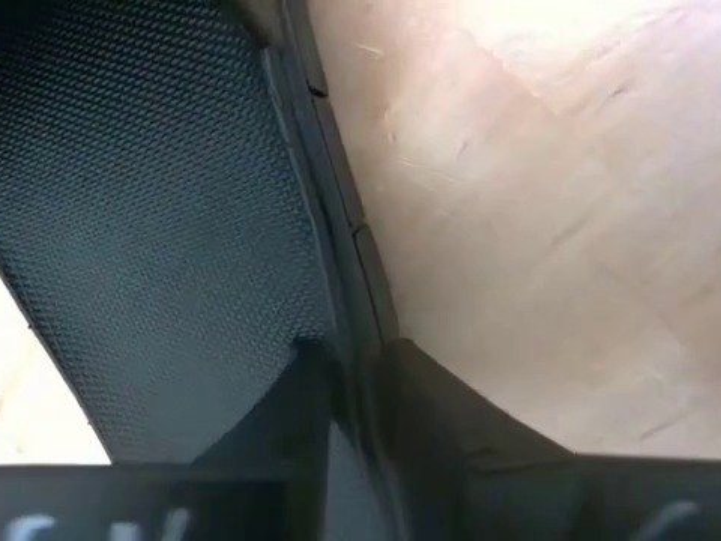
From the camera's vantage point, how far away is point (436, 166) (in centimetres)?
9.2

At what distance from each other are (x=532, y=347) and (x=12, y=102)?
0.417 feet

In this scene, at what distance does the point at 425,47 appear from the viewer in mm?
86

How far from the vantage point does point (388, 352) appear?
0.324 feet

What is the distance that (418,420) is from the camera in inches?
3.04

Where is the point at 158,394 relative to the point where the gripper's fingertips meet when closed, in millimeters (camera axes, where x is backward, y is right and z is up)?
(-18, -55, -15)

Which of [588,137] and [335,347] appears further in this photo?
[335,347]

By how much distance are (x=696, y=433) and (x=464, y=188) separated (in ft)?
0.197

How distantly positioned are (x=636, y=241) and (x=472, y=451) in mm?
48

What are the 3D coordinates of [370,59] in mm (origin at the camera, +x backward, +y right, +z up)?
(-90, 2, 39)

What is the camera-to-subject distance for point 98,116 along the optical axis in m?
0.102

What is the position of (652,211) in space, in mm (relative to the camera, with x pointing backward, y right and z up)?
(-83, 47, 10)

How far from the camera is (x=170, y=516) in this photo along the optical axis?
3.4cm

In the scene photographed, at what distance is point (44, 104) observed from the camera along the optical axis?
10.4 centimetres

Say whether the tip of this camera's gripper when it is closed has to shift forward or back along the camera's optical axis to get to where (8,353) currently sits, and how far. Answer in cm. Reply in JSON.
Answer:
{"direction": "forward", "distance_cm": 5.0}

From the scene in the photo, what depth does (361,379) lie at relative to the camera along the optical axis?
0.337 feet

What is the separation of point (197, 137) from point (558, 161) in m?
0.069

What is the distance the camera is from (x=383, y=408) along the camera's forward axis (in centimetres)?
9.4

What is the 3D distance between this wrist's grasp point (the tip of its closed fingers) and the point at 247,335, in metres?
0.027

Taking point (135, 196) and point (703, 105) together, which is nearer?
point (703, 105)

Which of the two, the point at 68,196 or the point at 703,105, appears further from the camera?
the point at 68,196

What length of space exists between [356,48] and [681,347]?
0.255 ft

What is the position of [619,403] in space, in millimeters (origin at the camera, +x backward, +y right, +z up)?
(-95, 48, -25)

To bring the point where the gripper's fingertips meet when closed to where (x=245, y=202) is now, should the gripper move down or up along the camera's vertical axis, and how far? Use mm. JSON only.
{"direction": "up", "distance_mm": 33}

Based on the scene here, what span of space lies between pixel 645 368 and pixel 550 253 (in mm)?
27
